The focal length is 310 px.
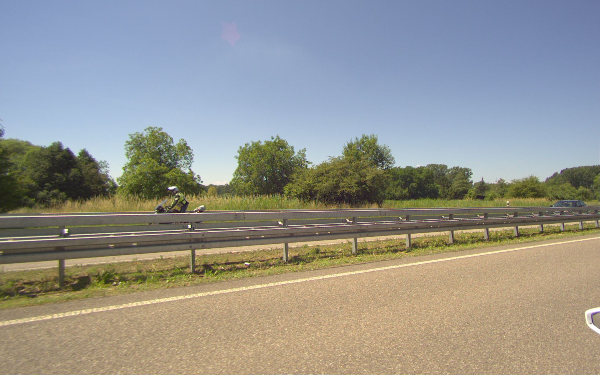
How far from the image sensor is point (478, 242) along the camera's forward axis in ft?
30.3

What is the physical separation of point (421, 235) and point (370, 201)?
82.9 ft

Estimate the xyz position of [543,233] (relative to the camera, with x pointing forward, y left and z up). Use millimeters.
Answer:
(11326, -8865, -1551)

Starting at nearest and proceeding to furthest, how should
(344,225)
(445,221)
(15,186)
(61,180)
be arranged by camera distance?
1. (344,225)
2. (445,221)
3. (15,186)
4. (61,180)

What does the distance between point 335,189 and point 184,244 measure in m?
26.4

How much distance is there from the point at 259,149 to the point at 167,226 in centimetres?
4789

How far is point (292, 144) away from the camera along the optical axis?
170 ft

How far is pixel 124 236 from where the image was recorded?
5036 millimetres

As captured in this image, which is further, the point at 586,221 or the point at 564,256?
the point at 586,221

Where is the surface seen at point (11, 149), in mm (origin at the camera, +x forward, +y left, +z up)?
(16177, 15299, 2054)

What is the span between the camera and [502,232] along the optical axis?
37.4ft

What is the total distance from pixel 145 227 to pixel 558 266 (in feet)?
27.3

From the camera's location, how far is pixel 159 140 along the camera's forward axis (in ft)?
153

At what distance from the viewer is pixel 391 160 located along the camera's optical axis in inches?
1369

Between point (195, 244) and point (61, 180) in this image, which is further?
point (61, 180)

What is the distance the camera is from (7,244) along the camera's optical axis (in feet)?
14.2

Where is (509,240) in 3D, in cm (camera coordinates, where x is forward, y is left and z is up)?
(971, -654, -153)

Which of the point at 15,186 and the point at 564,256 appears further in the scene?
the point at 15,186

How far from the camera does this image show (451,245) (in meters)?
8.61

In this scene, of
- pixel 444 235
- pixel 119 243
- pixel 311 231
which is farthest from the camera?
pixel 444 235

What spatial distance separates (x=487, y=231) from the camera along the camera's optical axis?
11611 mm

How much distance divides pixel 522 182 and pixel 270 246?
60682 millimetres

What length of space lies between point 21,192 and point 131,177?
2899cm
